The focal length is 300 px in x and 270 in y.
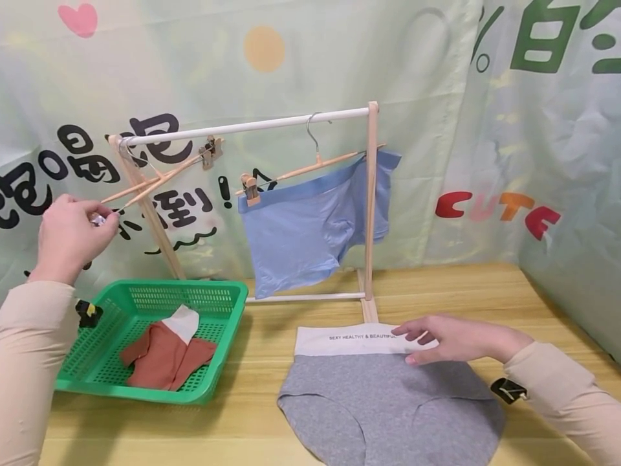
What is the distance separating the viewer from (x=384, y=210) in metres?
0.66

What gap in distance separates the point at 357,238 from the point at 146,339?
52.7 cm

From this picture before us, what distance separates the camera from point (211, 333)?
2.155ft

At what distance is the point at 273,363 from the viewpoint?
589mm

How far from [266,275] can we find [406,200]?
0.35 meters

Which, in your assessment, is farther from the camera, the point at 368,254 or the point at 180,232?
the point at 180,232

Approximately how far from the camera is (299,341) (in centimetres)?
62.1

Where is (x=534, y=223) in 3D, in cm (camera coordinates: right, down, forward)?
(46.5, -2.2, 66.3)

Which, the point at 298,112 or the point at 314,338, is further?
the point at 314,338

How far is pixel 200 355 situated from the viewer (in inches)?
23.40

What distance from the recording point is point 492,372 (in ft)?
1.75

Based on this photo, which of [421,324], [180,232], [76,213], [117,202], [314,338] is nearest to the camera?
[76,213]

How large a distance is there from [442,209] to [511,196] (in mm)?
133

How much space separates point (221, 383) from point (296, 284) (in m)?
0.25

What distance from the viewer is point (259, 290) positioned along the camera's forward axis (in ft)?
1.76

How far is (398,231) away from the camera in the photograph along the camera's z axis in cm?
71.5

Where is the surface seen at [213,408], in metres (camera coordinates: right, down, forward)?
(-0.170, 0.340, 0.518)

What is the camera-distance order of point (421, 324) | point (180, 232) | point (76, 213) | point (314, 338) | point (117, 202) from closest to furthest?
1. point (76, 213)
2. point (421, 324)
3. point (117, 202)
4. point (314, 338)
5. point (180, 232)

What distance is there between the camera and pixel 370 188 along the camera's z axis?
1.743 ft

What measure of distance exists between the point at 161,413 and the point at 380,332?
436mm

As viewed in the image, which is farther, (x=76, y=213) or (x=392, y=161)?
(x=392, y=161)

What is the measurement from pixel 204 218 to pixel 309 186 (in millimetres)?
315

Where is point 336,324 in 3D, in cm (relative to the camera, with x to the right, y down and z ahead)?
(5.5, 21.7, 65.7)
